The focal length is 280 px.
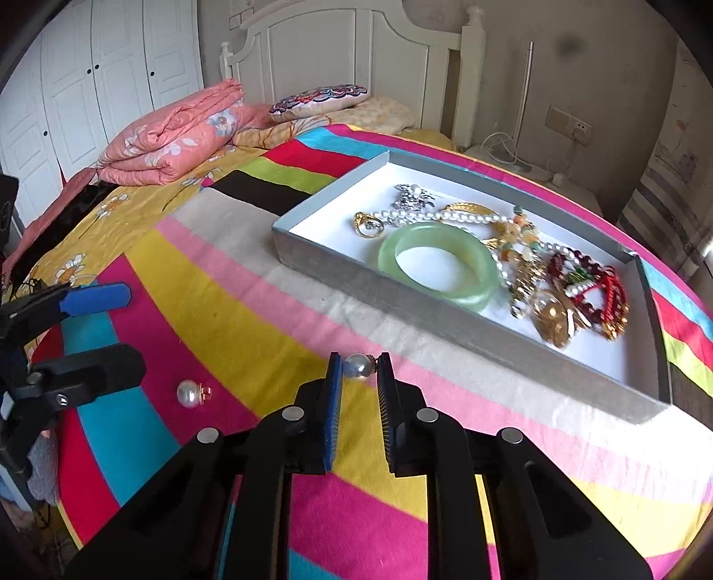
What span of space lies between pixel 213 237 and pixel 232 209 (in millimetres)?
45

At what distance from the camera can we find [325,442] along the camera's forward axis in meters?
0.070

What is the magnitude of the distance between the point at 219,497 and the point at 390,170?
0.286 m

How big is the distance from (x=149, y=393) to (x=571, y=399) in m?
0.248

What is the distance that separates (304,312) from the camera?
160 millimetres

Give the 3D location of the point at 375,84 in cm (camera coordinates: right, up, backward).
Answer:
(7.0, 84.5, -87.0)

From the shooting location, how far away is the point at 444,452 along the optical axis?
61mm

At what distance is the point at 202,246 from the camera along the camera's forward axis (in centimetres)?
20.6

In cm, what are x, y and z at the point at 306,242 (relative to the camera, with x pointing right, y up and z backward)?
(-2.9, 3.0, -15.2)

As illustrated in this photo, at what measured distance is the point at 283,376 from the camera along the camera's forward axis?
5.26 inches

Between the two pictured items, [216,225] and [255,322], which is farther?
[216,225]

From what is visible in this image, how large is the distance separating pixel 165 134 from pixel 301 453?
1020 mm

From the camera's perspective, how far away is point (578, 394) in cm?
11.0

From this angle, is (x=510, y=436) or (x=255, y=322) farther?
(x=255, y=322)

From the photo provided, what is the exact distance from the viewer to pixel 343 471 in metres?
0.103

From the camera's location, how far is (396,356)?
141mm

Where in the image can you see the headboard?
(321,48)

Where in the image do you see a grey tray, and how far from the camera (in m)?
(311,263), 0.165 m

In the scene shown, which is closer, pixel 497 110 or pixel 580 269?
pixel 580 269
